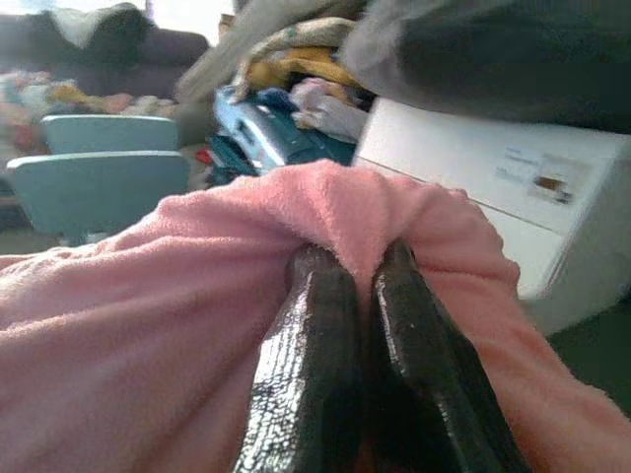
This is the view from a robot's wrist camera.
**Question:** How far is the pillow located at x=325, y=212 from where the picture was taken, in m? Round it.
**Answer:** That's 0.09 meters.

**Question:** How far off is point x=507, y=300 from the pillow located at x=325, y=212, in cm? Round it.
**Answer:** About 6 centimeters apart.

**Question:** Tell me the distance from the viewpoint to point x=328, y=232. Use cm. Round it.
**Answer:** Close to 9 centimeters.

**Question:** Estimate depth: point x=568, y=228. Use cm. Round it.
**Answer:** It's about 38 centimeters away.

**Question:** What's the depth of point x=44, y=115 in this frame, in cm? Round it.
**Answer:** It's about 139 centimeters away.

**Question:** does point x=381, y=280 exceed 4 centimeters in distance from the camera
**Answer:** yes

